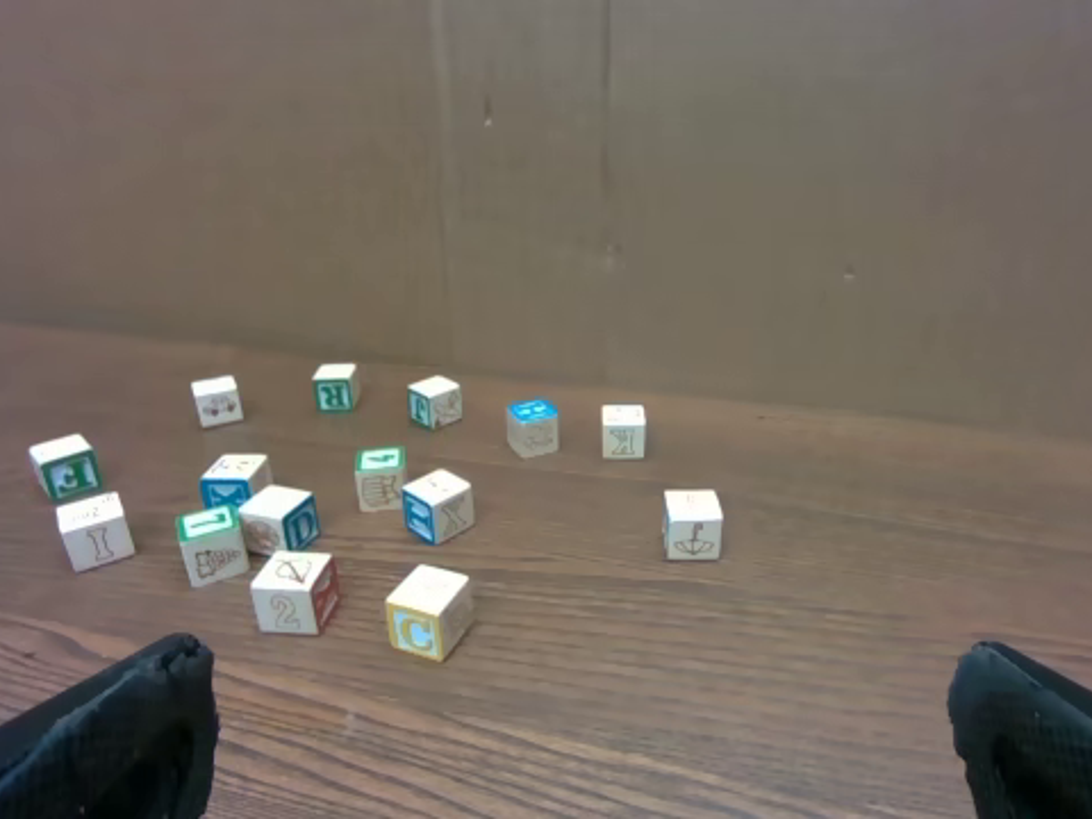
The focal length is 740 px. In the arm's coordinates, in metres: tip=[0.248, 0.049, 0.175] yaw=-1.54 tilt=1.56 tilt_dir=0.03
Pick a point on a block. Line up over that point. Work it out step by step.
Block: at (428, 604)
Spot straight below the gripper: below the image
Gap right in the image: about -0.080 m
Gap up in the image: about 0.198 m
Image right, in the arm's axes = (cos(yaw), sin(yaw)) = (cos(-1.54), sin(-1.54)) = (0.031, -1.000)
Image up, in the arm's axes = (-sin(yaw), cos(yaw)) = (1.000, 0.031)
Move = gap right * image right + gap up * image up = -0.080 * (0.031, -1.000) + 0.198 * (1.000, 0.031) = (0.196, 0.086) m
Goal = tip + move = (0.248, 0.049) + (0.196, 0.086) = (0.444, 0.135) m
Distance to move = sqrt(0.196^2 + 0.086^2) = 0.214 m
Lined up before moving (within 0.02 m)? 0.214 >= 0.02, so no
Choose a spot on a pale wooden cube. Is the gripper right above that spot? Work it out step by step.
Pale wooden cube: at (89, 519)
Spot straight below the gripper: below the image
Gap right in the image: about -0.282 m
Gap up in the image: about 0.264 m
Image right, in the arm's axes = (cos(yaw), sin(yaw)) = (cos(-1.54), sin(-1.54)) = (0.031, -1.000)
Image up, in the arm's axes = (-sin(yaw), cos(yaw)) = (1.000, 0.031)
Move = gap right * image right + gap up * image up = -0.282 * (0.031, -1.000) + 0.264 * (1.000, 0.031) = (0.255, 0.290) m
Goal = tip + move = (0.248, 0.049) + (0.255, 0.290) = (0.503, 0.339) m
Distance to move = sqrt(0.255^2 + 0.290^2) = 0.386 m
Lined up (within 0.02 m)? 0.386 >= 0.02, so no
